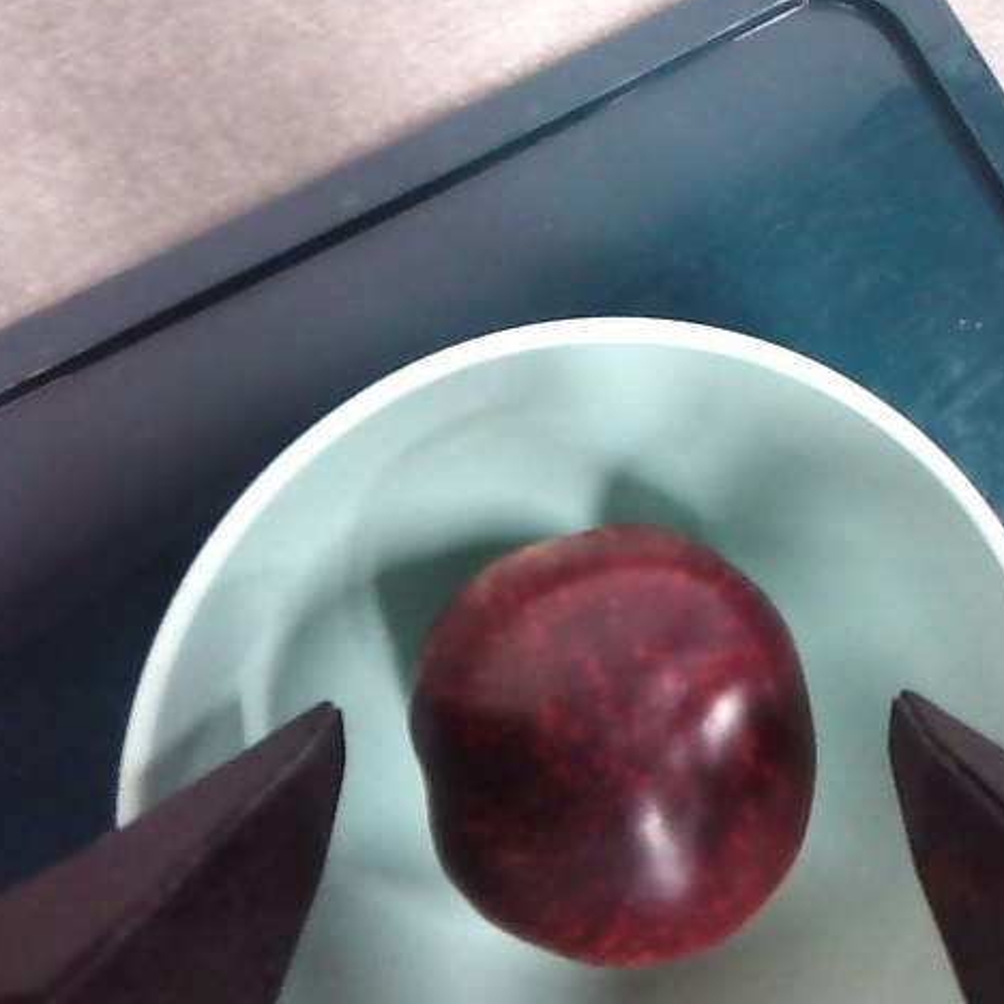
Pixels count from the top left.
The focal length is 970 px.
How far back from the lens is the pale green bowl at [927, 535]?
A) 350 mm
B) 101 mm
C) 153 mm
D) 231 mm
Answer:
C) 153 mm
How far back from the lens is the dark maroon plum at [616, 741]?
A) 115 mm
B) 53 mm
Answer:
A) 115 mm
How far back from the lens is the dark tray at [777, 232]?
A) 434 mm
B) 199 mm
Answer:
B) 199 mm
